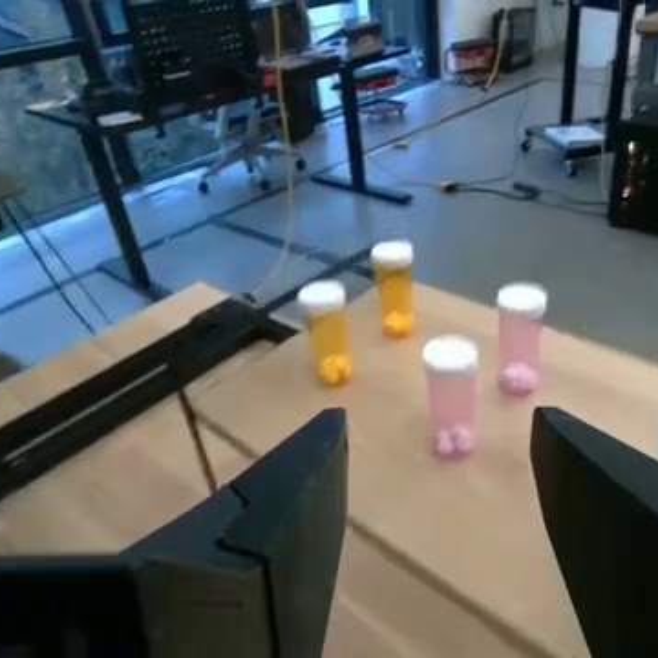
the pink bottle at pixel <521, 300> or the white cap at pixel <448, 350> closer to fingers
Reply in plain English. It's the white cap that's closer.
